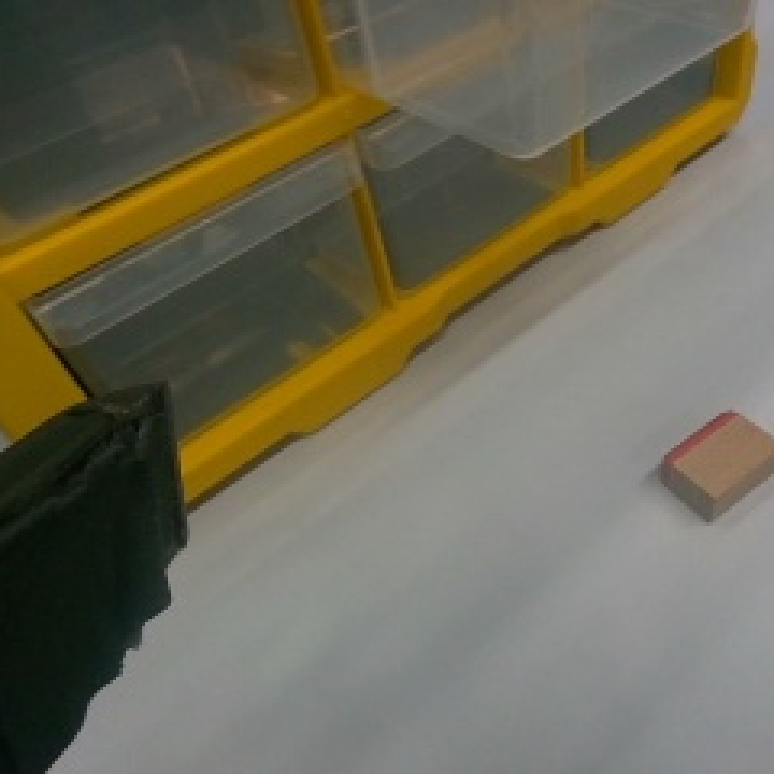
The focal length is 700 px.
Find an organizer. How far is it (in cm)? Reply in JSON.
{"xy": [156, 208], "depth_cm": 21.2}
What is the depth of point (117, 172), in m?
0.205
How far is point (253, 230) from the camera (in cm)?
23.0
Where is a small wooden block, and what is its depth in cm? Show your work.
Position in the image: (724, 459)
Edge pixels: (679, 495), (763, 429)
Size in pixels = sqrt((763 - 679)**2 + (495 - 429)**2) = 107 px
Actual size ~ 3.8 cm
Depth = focal length * actual size / size in pixels = 700 * 3.8 / 107 = 24.9 cm
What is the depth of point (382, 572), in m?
0.250
